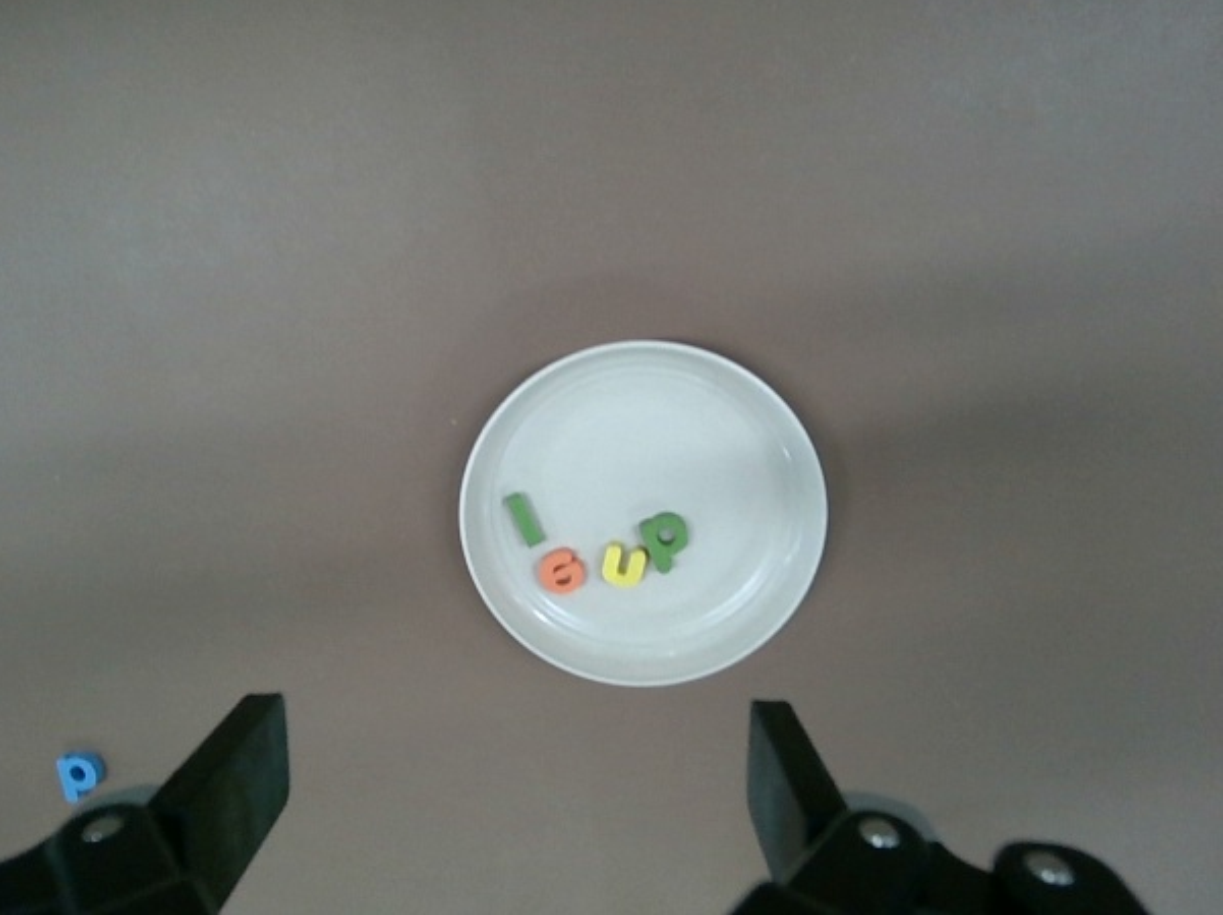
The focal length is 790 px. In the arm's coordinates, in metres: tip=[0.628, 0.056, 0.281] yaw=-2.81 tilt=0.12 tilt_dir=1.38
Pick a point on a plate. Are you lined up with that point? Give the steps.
Plate: at (627, 432)
Spot straight below the gripper: (583, 427)
Gap right in the image ≈ 0.024 m
Gap up in the image ≈ -0.003 m
Image right, in the arm's axes = (cos(yaw), sin(yaw)) = (cos(-2.81), sin(-2.81)) = (-0.946, -0.326)
Image up, in the arm's axes = (-sin(yaw), cos(yaw)) = (0.326, -0.946)
Move = gap right × image right + gap up × image up = 0.024 × (-0.946, -0.326) + (-0.003) × (0.326, -0.946) = (-0.024, -0.005) m
Goal = tip + move = (0.628, 0.056) + (-0.024, -0.005) = (0.604, 0.051) m
Distance to move = √((-0.024)² + (-0.005)²) = 0.025 m
Lined up (within 0.02 m)? 0.025 ≥ 0.02, so no
